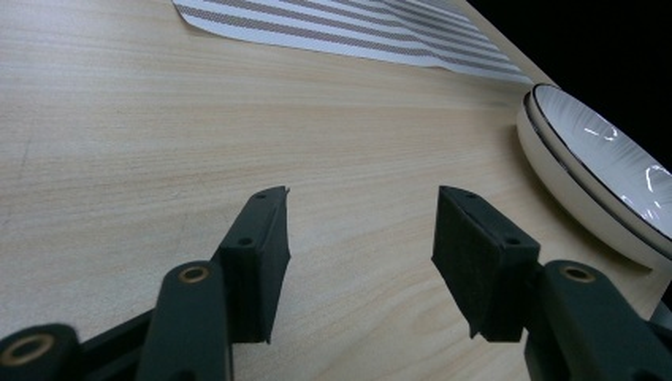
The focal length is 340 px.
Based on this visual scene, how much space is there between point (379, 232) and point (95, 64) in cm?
13.7

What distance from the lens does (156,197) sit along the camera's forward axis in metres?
0.117

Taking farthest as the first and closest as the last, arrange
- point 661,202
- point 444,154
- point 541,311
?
point 661,202
point 444,154
point 541,311

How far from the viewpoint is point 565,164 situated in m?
0.227

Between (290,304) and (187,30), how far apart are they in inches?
5.86

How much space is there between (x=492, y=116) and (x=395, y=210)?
0.197 meters

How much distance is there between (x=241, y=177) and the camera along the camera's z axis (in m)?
0.139

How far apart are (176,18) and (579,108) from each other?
0.357m

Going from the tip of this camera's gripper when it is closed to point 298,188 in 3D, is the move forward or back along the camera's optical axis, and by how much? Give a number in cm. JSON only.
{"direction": "forward", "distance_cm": 3.7}

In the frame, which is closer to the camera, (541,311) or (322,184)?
(541,311)

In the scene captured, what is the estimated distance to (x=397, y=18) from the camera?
35.5 centimetres

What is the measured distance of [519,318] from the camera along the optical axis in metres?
0.073

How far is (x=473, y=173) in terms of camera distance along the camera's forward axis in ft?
0.756

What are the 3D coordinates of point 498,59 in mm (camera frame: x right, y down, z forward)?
(215, -170, 446)

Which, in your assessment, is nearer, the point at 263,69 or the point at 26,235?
the point at 26,235

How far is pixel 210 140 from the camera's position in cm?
14.3

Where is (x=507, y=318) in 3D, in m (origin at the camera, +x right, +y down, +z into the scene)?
(0.037, 0.028, 0.073)

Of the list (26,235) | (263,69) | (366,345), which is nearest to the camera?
(26,235)

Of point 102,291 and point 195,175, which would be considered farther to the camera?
point 195,175

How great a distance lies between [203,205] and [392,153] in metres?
0.115

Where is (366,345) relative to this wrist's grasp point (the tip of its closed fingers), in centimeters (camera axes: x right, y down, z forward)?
(0.1, 4.8, 0.7)

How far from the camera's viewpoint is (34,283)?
87 mm

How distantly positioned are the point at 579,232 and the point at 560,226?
0.92 inches

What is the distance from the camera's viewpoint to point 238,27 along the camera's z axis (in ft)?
0.659

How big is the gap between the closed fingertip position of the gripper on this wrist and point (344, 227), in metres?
0.038

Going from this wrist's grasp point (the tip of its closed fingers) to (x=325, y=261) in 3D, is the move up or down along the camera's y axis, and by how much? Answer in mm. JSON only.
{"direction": "down", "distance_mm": 21}

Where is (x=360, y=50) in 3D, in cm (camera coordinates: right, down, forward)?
(2.0, -10.7, 26.3)
